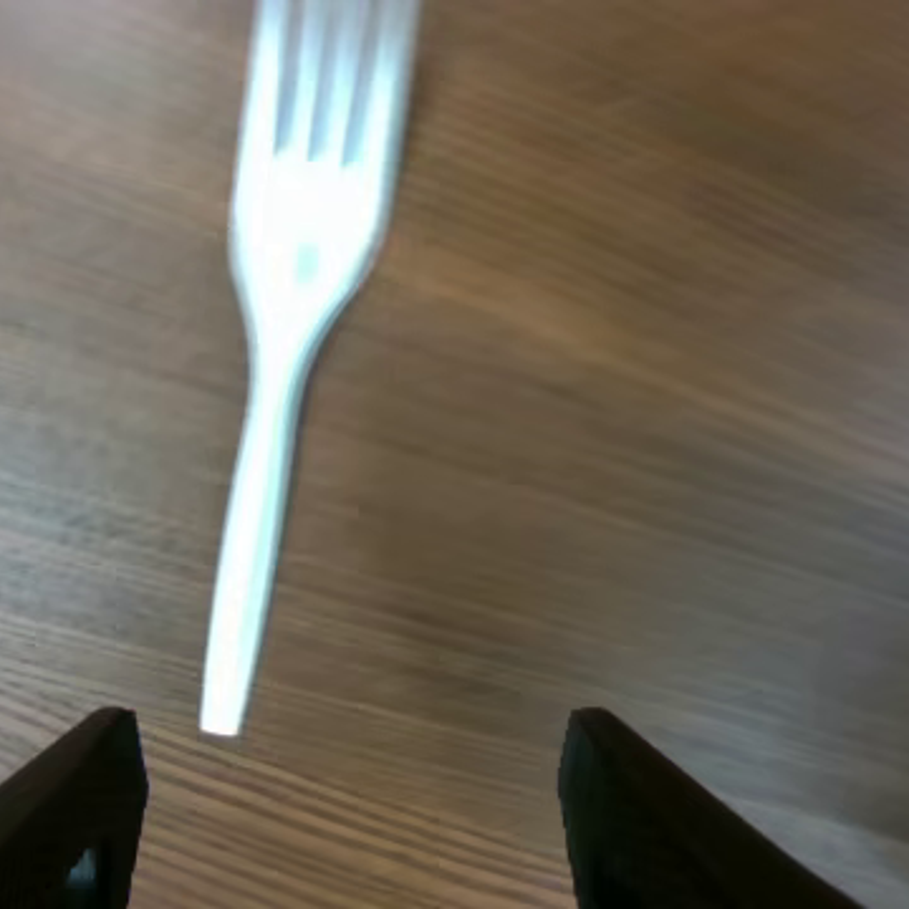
Robot, how far up or down in your own frame do you need to shift to line up with the white fork? [millimeters] No need to be exact. Positive means up. -> +74
Is the handle to the gripper's left or to its right? -> left
Approach-axis distance from fingertips to the handle, please. [millimeters] No need to be exact. -> 83
Find the left/right offset of the white fork relative to the tips of the gripper. [millimeters] No need to be exact. Use signs: + is right. -> -4
how far ahead of the gripper tips is the white fork along its axis
[millimeters] No need to be exact. -> 89
